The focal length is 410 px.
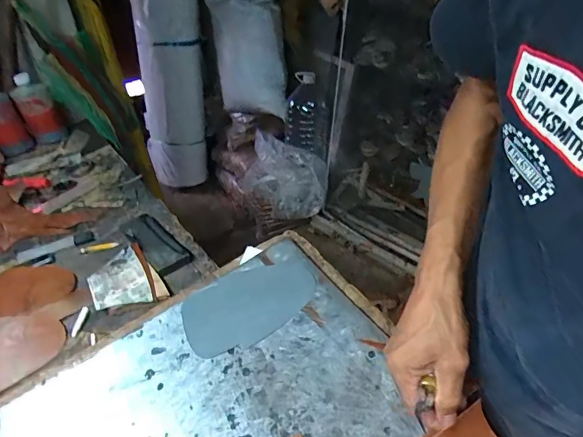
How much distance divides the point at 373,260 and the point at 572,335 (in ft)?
5.037

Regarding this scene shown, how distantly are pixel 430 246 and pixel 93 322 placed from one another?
44.4cm

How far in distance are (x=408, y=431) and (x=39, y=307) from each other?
494 millimetres

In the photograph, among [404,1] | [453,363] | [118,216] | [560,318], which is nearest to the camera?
[560,318]

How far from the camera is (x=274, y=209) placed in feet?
5.721

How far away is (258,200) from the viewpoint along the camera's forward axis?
5.871 ft

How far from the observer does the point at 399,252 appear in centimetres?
177.7

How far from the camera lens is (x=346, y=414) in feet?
1.338

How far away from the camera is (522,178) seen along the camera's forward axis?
281mm

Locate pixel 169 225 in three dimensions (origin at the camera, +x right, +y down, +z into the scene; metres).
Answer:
(-0.203, 0.012, 0.696)

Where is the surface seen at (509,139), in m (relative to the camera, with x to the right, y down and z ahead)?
(0.151, -0.055, 0.279)

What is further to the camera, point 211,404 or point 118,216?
point 118,216

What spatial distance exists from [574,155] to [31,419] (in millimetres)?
540

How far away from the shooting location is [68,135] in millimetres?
1007

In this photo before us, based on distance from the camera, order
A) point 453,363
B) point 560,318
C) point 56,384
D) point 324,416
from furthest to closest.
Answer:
point 56,384
point 324,416
point 453,363
point 560,318

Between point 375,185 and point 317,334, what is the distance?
1458 millimetres

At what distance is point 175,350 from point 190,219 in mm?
1775

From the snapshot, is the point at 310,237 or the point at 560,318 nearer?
the point at 560,318

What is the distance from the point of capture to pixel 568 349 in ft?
0.902

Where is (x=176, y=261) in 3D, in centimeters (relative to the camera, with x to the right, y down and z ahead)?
(-16.7, 6.3, 60.3)

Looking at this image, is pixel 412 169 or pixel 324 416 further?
pixel 412 169

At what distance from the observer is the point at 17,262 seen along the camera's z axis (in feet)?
2.132

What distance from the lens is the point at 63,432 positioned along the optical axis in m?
0.426
